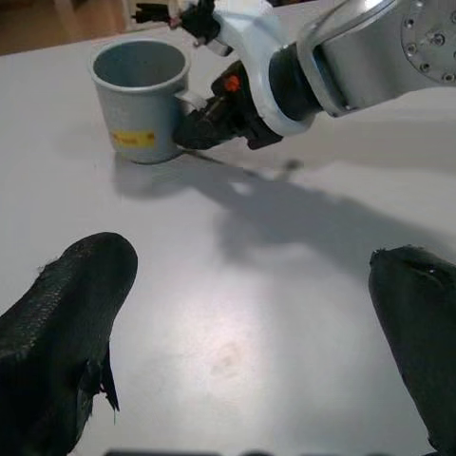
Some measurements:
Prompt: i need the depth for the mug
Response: about 35.4 cm

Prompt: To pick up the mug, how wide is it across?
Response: about 7.4 cm

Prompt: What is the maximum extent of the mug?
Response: about 10.8 cm

